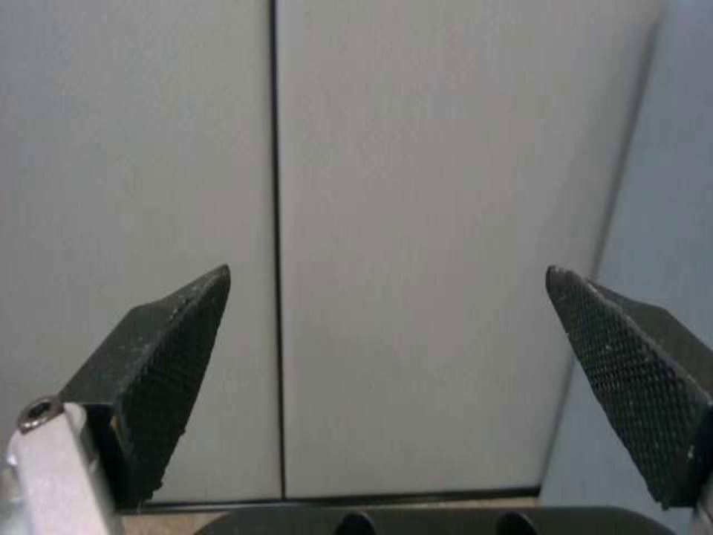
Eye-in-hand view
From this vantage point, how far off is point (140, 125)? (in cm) 37.3 centimetres.
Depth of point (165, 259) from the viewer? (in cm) 42.3 centimetres.
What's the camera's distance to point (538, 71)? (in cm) 40.1 centimetres.
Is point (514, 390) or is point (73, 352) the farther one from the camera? Point (514, 390).
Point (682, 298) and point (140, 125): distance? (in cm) 54.3 centimetres.
